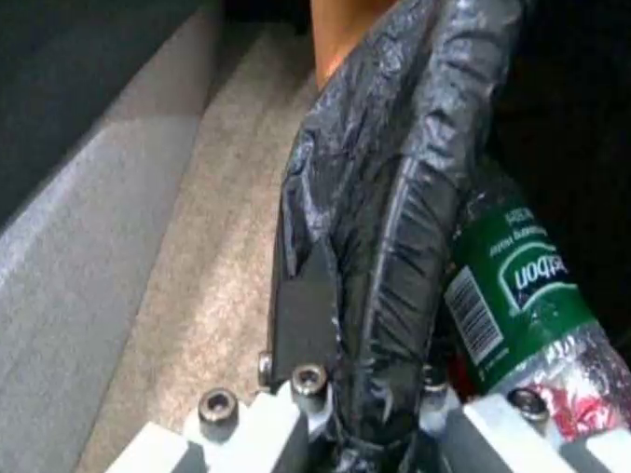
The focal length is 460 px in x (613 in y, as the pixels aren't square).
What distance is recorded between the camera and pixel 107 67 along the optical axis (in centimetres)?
40.1

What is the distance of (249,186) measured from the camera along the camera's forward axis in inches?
25.34

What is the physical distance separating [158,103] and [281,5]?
48.9cm

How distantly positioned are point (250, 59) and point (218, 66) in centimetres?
6.1

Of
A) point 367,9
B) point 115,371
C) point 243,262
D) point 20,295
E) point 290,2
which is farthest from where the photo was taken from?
point 290,2

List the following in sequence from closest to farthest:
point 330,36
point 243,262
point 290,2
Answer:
point 243,262, point 330,36, point 290,2

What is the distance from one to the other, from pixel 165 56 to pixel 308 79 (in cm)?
29.8

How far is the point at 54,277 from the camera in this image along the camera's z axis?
0.356 metres

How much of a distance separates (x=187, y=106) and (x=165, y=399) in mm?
358

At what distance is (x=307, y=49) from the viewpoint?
886 millimetres

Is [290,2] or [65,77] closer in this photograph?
[65,77]

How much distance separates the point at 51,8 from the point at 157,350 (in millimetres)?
262

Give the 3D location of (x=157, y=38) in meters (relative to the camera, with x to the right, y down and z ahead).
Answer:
(-0.162, -0.152, 0.468)

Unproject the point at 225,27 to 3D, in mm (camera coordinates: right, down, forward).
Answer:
(-193, -332, 979)

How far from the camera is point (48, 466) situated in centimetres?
35.2

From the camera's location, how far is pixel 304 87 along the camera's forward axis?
0.801 metres

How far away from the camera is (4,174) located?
1.019 ft

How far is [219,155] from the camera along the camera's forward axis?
2.273 feet

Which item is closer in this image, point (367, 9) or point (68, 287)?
point (68, 287)

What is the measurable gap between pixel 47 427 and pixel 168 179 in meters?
0.302

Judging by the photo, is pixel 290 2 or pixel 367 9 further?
pixel 290 2

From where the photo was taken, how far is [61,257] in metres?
0.364

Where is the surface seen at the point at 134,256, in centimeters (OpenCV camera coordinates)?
(-20.1, 1.7, 49.7)
